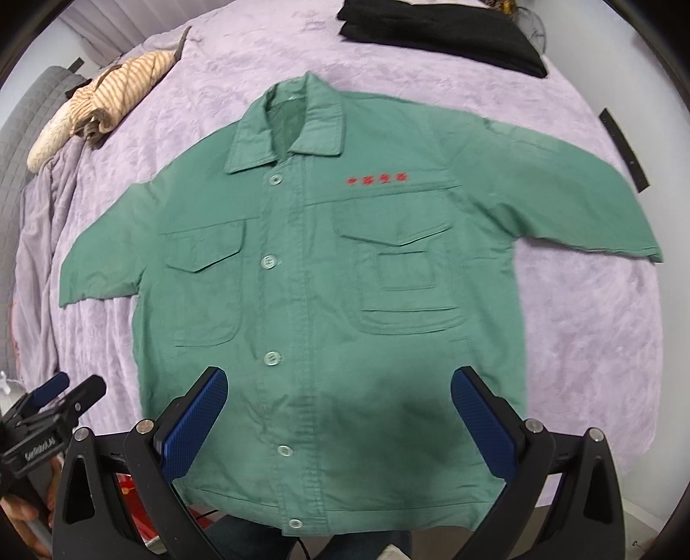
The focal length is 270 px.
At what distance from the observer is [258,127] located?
0.33 meters

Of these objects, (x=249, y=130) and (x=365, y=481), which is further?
(x=249, y=130)

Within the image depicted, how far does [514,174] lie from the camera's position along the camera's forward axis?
0.850 feet

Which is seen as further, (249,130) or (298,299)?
(249,130)

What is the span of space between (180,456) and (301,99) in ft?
1.41

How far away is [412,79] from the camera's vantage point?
0.30m

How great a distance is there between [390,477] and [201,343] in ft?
0.86

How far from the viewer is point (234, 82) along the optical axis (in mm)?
375

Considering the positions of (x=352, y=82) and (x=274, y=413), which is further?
(x=352, y=82)

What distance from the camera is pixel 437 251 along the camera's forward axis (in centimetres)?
27.1

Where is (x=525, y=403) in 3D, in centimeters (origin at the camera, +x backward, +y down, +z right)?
(-21.6, 11.9, 19.9)

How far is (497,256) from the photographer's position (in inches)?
9.97

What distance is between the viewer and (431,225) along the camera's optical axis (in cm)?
27.4

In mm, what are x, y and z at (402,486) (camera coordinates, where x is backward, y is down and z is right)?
(-225, 209, 67)

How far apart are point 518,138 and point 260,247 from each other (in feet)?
1.26

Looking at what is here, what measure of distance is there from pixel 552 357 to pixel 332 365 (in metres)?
0.25

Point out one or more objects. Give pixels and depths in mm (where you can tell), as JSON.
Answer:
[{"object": "black garment", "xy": [440, 37]}, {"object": "purple bedspread", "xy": [595, 344]}, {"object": "green jacket", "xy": [327, 301], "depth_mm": 272}]

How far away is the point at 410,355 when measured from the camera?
244 millimetres
